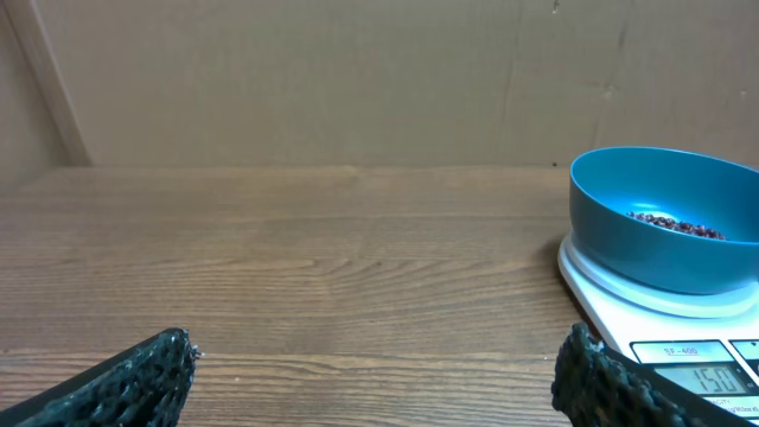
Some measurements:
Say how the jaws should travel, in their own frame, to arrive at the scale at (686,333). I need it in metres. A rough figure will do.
right: 0.23 metres, down: 0.13 metres and forward: 0.15 metres

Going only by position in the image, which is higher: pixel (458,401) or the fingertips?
the fingertips

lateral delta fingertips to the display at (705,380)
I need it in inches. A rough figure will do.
right: 9 inches

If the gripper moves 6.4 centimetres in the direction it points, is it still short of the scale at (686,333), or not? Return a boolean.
true

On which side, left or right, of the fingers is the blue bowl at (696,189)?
right

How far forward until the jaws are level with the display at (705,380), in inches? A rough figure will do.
around 4 inches

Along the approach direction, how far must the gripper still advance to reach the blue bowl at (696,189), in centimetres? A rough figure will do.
around 27 centimetres

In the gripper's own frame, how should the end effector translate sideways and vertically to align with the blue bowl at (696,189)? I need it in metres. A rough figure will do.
right: 0.31 metres and down: 0.07 metres

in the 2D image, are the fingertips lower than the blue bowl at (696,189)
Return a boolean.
true

